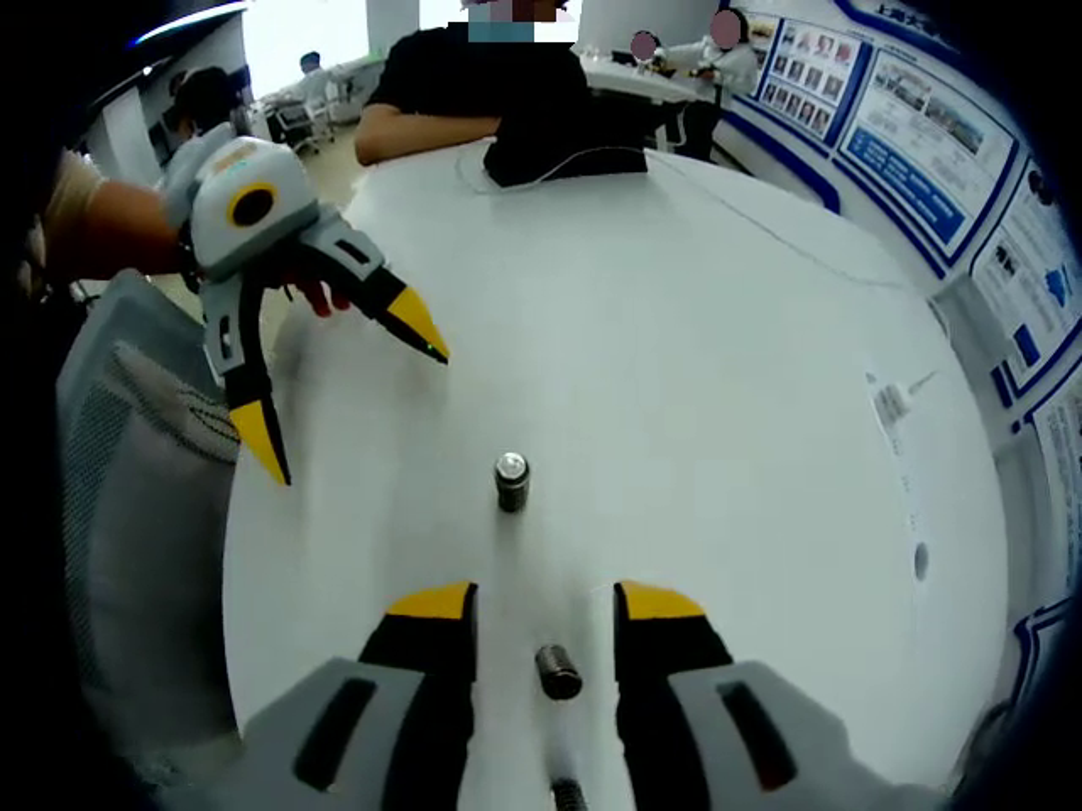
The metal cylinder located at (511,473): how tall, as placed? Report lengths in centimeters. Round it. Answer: 6
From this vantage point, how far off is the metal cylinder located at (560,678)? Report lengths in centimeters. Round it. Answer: 11
